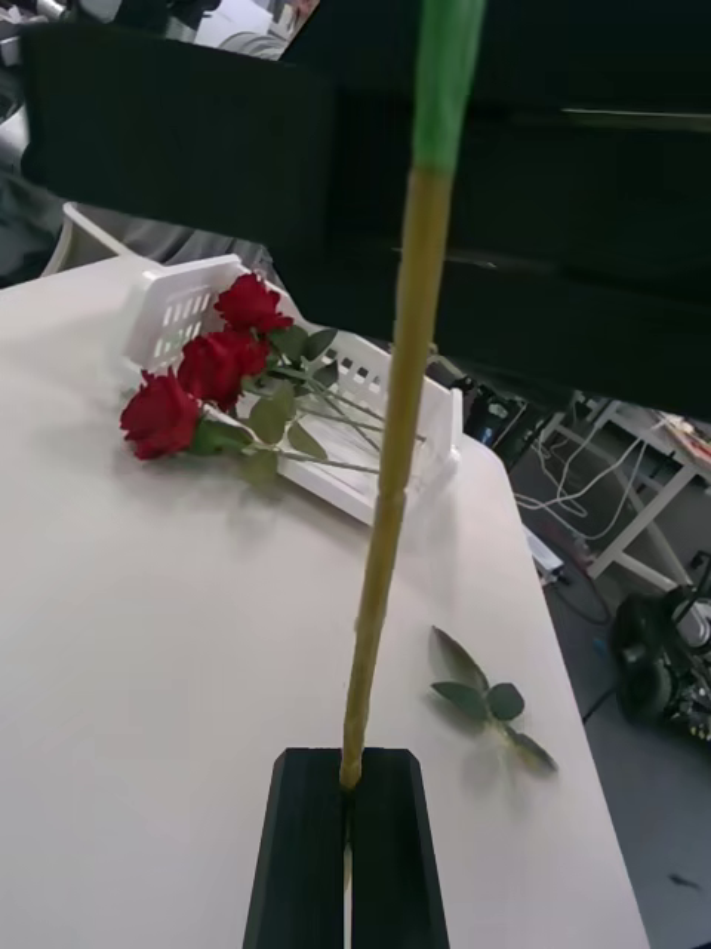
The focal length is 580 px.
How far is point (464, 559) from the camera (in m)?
0.682
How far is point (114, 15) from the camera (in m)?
1.714
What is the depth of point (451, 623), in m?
0.568
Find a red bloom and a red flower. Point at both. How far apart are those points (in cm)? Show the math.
Red bloom: pixel (214, 366), depth ≈ 59.8 cm
Red flower: pixel (159, 417), depth ≈ 50.8 cm
Gap across the image ≈ 6.6 cm
Depth gap = 59.8 - 50.8 = 9.0 cm
Total distance = √(gap across the image² + depth gap²) = √(6.6² + 9.0²) = 11.2 cm
